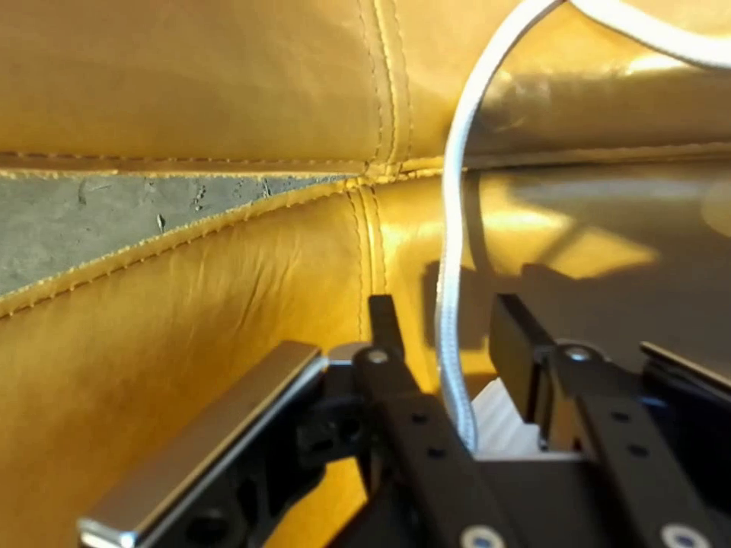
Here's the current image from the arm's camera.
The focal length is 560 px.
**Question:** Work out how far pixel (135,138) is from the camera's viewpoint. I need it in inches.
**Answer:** 5.5

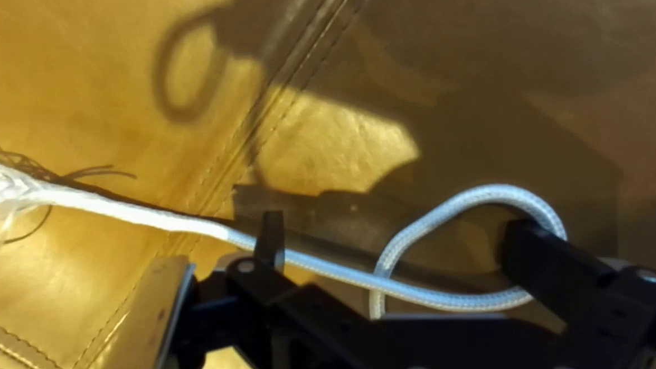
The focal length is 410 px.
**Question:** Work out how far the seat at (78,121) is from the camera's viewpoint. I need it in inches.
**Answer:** 6.4

